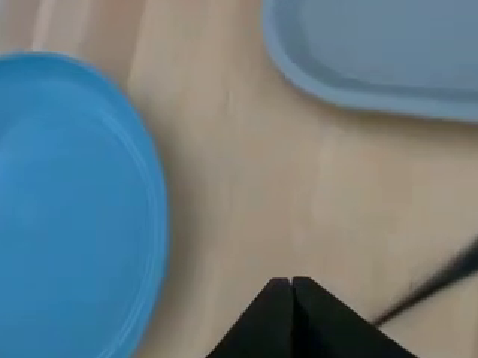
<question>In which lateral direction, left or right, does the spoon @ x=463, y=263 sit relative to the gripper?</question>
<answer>Right!</answer>
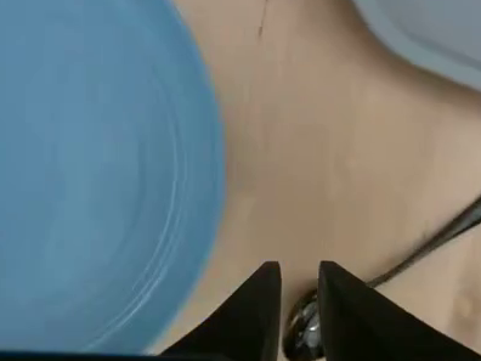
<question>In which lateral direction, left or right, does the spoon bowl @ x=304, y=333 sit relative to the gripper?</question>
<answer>Right!</answer>
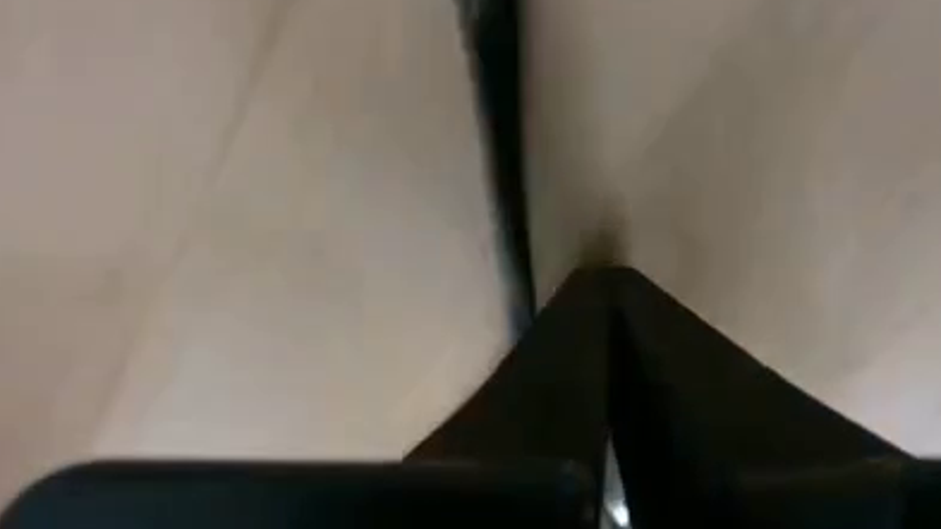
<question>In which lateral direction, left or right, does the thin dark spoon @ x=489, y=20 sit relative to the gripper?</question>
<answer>Left!</answer>
